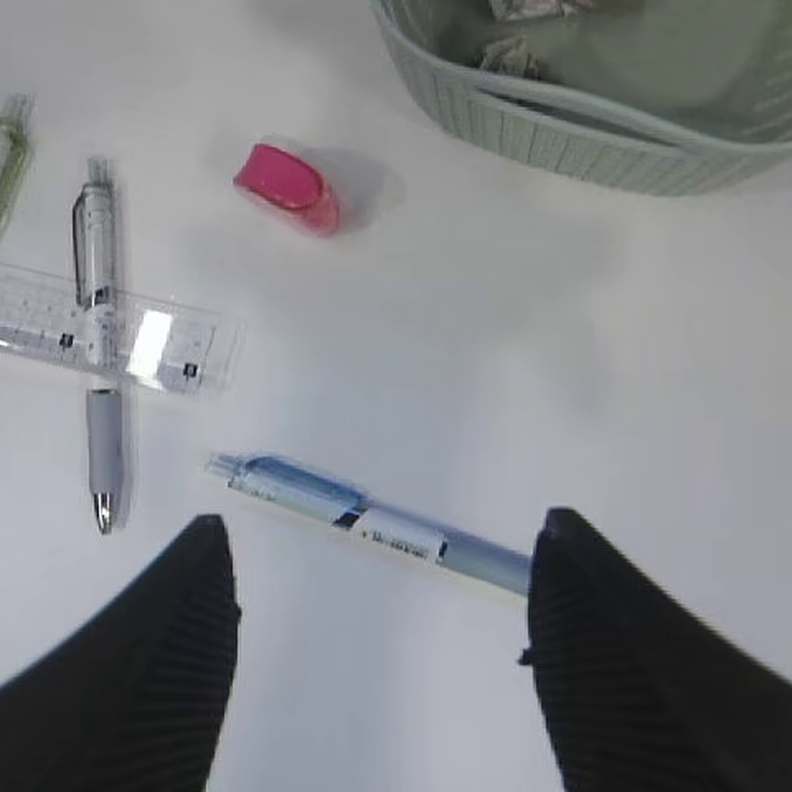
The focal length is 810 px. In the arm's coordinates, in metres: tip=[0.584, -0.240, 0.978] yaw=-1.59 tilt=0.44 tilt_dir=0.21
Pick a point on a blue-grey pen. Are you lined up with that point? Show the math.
Blue-grey pen: pixel (276, 479)
Going straight down, the gripper lands at: (420, 434)
Gap right in the image ≈ -0.054 m
Gap up in the image ≈ -0.016 m
Image right, in the arm's axes = (cos(yaw), sin(yaw)) = (cos(-1.59), sin(-1.59)) = (-0.019, -1.000)
Image up, in the arm's axes = (-sin(yaw), cos(yaw)) = (1.000, -0.019)
Move = gap right × image right + gap up × image up = -0.054 × (-0.019, -1.000) + (-0.016) × (1.000, -0.019) = (-0.015, 0.054) m
Goal = tip + move = (0.584, -0.240) + (-0.015, 0.054) = (0.569, -0.186) m
Length of the move = √((-0.015)² + 0.054²) = 0.056 m
Lined up (within 0.02 m)? 0.056 ≥ 0.02, so no
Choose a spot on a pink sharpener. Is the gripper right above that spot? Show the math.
Pink sharpener: pixel (273, 174)
Going straight down, the gripper lands at: (420, 434)
Gap right in the image ≈ -0.051 m
Gap up in the image ≈ 0.095 m
Image right, in the arm's axes = (cos(yaw), sin(yaw)) = (cos(-1.59), sin(-1.59)) = (-0.019, -1.000)
Image up, in the arm's axes = (-sin(yaw), cos(yaw)) = (1.000, -0.019)
Move = gap right × image right + gap up × image up = -0.051 × (-0.019, -1.000) + 0.095 × (1.000, -0.019) = (0.096, 0.049) m
Goal = tip + move = (0.584, -0.240) + (0.096, 0.049) = (0.680, -0.191) m
Length of the move = √(0.096² + 0.049²) = 0.108 m
Lined up (within 0.02 m)? 0.108 ≥ 0.02, so no
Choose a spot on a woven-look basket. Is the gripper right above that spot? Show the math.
Woven-look basket: pixel (690, 98)
Going straight down, the gripper lands at: (420, 434)
Gap right in the image ≈ 0.104 m
Gap up in the image ≈ 0.128 m
Image right, in the arm's axes = (cos(yaw), sin(yaw)) = (cos(-1.59), sin(-1.59)) = (-0.019, -1.000)
Image up, in the arm's axes = (-sin(yaw), cos(yaw)) = (1.000, -0.019)
Move = gap right × image right + gap up × image up = 0.104 × (-0.019, -1.000) + 0.128 × (1.000, -0.019) = (0.126, -0.106) m
Goal = tip + move = (0.584, -0.240) + (0.126, -0.106) = (0.710, -0.346) m
Length of the move = √(0.126² + (-0.106)²) = 0.165 m
Lined up (within 0.02 m)? 0.165 ≥ 0.02, so no
